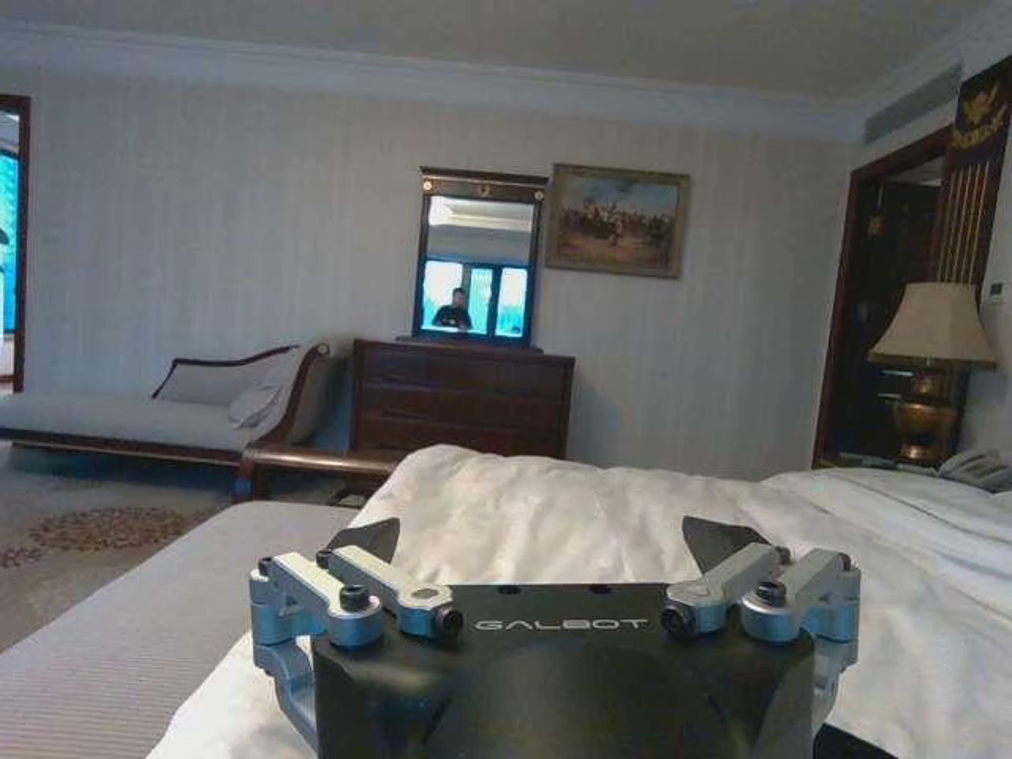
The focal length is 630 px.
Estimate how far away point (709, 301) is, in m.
3.602
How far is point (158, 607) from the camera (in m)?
1.060
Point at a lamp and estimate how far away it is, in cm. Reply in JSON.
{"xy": [936, 332], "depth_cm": 227.3}
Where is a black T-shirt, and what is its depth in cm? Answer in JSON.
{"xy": [448, 317], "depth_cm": 357.6}
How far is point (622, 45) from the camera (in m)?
3.068
